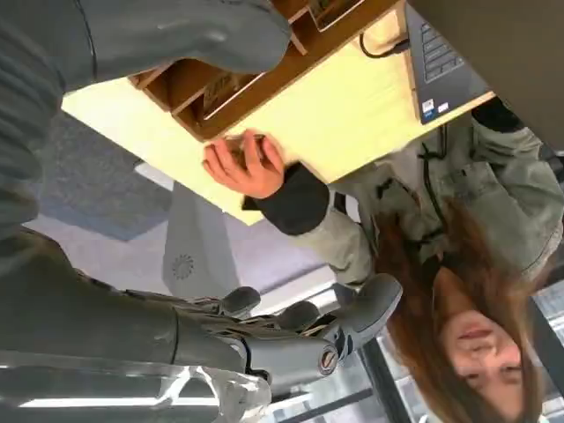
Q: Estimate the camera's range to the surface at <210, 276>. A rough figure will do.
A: The surface at <210, 276> sits about 1.34 metres away.
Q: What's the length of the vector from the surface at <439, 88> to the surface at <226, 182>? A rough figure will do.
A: approx 0.33 metres
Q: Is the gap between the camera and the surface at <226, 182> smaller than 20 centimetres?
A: nope
